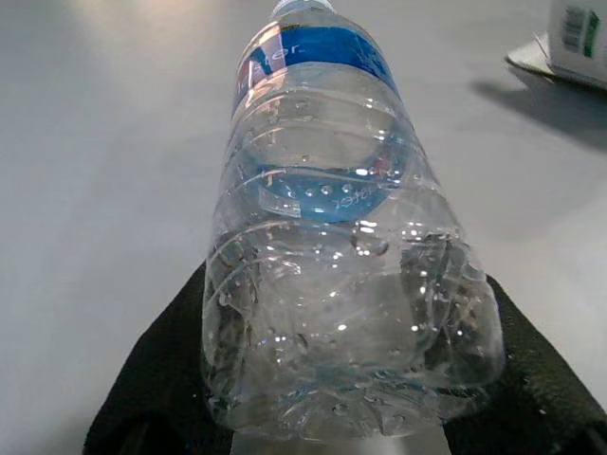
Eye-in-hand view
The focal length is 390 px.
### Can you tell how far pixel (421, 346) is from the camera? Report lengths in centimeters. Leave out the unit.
6.2

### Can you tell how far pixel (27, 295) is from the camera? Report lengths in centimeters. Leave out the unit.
11.6

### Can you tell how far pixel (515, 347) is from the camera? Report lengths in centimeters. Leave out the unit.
6.4

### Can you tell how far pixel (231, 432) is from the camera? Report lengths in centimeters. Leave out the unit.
6.9

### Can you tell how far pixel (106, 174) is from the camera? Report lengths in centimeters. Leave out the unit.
15.4

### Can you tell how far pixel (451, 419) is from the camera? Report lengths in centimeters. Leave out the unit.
6.7

